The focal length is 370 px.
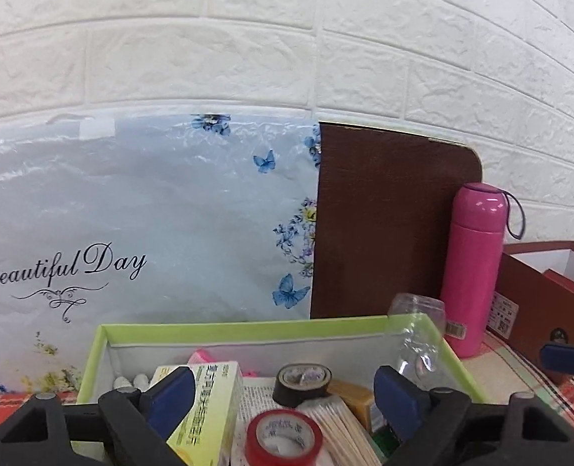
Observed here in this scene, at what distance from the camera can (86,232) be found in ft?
0.906

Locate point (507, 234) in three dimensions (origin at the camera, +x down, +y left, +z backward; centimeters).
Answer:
(-0.7, -32.1, -47.6)

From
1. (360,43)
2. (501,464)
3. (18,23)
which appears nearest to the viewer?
(501,464)

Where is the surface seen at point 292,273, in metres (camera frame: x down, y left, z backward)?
(0.038, -0.005, -0.351)

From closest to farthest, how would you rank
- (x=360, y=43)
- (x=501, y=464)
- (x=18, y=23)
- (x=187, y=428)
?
(x=501, y=464)
(x=187, y=428)
(x=18, y=23)
(x=360, y=43)

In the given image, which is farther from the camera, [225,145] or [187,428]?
[225,145]

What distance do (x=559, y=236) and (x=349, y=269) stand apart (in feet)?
1.477

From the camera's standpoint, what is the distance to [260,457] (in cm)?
18.3

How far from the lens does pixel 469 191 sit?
0.355 metres

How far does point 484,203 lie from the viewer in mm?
345

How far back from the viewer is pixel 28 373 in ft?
0.956

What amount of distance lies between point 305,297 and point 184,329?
0.134 metres

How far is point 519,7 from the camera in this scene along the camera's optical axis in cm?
36.0

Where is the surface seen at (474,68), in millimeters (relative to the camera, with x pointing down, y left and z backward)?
(-201, -218, -370)

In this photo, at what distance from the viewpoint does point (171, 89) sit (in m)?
0.287

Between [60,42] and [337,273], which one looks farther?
[337,273]

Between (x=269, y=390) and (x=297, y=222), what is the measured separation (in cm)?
15.0

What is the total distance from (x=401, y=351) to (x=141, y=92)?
0.324 meters

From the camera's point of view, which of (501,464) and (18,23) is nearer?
(501,464)

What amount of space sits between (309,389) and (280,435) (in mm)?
50

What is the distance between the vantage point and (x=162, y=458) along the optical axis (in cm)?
6.0

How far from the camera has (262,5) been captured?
0.935 feet

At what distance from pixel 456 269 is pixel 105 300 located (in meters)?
0.356
